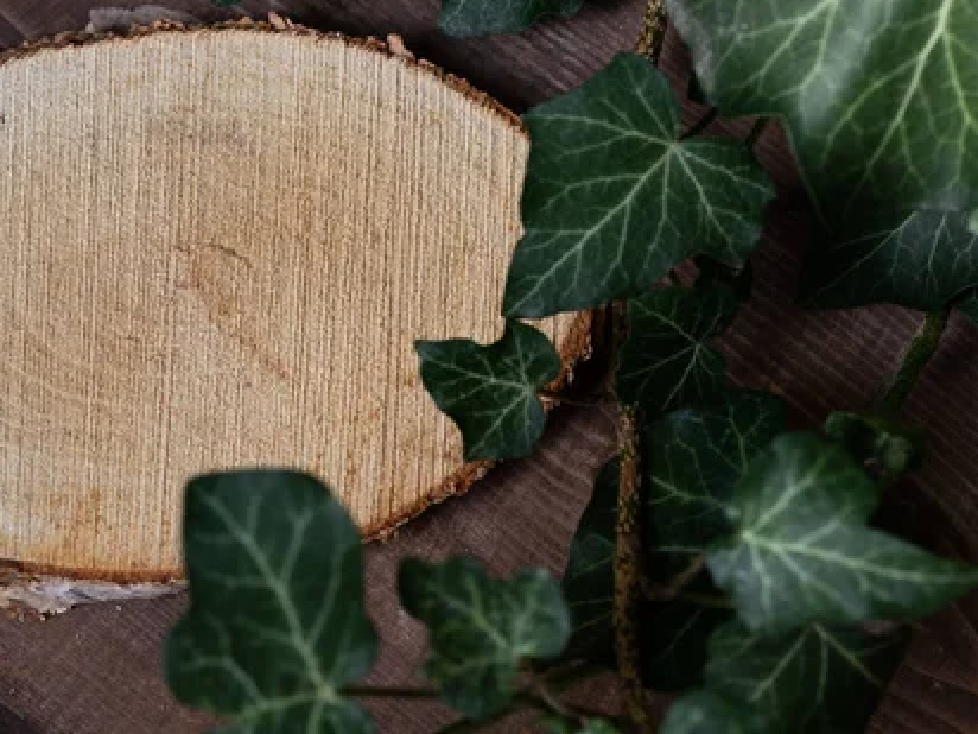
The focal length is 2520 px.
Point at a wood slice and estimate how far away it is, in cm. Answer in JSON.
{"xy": [67, 302], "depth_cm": 50.0}
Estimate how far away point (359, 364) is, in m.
0.500
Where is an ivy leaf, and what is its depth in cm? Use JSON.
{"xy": [670, 528], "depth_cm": 47.7}
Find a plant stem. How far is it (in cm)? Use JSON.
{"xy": [912, 362], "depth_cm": 48.7}
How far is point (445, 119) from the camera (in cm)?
49.7
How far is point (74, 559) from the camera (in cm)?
50.7
